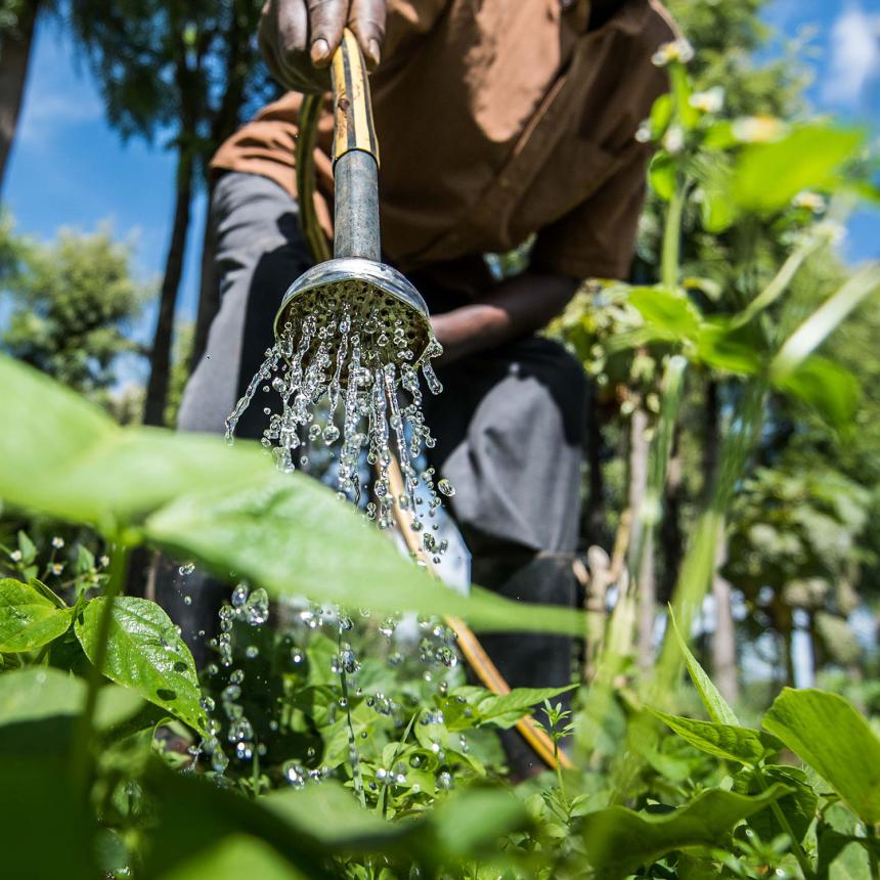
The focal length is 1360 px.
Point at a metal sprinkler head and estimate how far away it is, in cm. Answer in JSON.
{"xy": [358, 238], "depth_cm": 88.2}
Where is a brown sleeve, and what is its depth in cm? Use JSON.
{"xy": [598, 227], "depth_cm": 159.9}
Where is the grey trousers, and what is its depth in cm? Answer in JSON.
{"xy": [468, 423], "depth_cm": 151.3}
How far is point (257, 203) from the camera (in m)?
1.426
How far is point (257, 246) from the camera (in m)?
1.368
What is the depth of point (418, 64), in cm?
139.9
